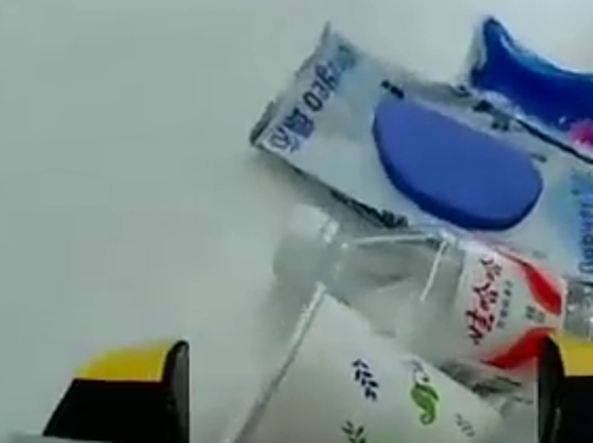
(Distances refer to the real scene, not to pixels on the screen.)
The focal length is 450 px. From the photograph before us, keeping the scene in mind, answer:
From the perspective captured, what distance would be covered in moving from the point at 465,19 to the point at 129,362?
0.38 meters

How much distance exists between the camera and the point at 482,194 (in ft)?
0.76

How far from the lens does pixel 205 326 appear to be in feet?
0.62

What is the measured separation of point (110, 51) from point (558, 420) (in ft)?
0.98

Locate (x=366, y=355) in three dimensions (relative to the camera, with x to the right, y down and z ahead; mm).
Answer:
(20, 41, 130)

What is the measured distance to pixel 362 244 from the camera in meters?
0.17

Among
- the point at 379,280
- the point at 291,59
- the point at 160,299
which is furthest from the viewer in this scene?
the point at 291,59

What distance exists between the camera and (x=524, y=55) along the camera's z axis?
0.950 feet

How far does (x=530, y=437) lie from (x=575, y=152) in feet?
0.67

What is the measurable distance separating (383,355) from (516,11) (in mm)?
406

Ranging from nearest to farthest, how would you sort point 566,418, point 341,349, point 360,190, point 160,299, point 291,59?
point 566,418 → point 341,349 → point 160,299 → point 360,190 → point 291,59

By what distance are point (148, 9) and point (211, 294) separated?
21.9 centimetres

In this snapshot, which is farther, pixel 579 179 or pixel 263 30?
pixel 263 30

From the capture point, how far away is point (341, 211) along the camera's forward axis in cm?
22.8

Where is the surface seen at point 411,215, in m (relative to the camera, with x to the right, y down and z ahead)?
(0.057, -0.003, 0.218)

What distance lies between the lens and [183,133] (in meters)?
0.24

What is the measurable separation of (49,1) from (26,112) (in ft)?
0.40

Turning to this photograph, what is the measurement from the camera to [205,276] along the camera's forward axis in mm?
200

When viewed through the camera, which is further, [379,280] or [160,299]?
[160,299]

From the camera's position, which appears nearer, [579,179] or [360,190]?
[360,190]

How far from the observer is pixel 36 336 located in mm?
171

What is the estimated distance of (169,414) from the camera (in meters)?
0.08

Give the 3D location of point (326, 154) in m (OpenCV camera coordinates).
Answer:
(0.016, -0.035, 0.230)
